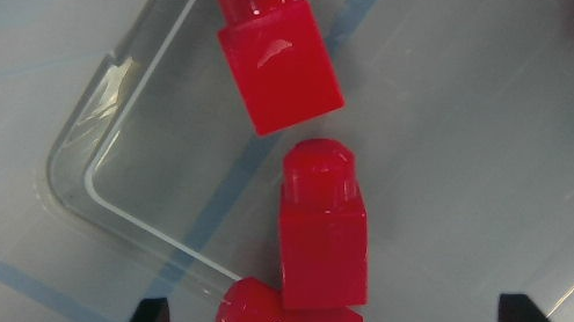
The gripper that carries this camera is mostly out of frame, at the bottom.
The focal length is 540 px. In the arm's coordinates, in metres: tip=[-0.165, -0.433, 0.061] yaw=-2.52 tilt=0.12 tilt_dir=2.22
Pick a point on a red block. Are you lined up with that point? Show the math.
Red block: at (322, 224)
Where the gripper would land: (323, 251)
Gap right in the picture ≈ 0.000 m
Gap up in the picture ≈ 0.010 m
Picture right, in the arm's axes = (cos(yaw), sin(yaw)) = (cos(-2.52), sin(-2.52)) = (-0.813, -0.582)
Picture up, in the arm's axes = (-sin(yaw), cos(yaw)) = (0.582, -0.813)
Move = gap right × picture right + gap up × picture up = 0.000 × (-0.813, -0.582) + 0.010 × (0.582, -0.813) = (0.006, -0.008) m
Goal = tip + move = (-0.165, -0.433) + (0.006, -0.008) = (-0.159, -0.441) m
Length of the move = √(0.006² + (-0.008)²) = 0.010 m
Lined up (within 0.02 m)? 0.010 < 0.02, so yes
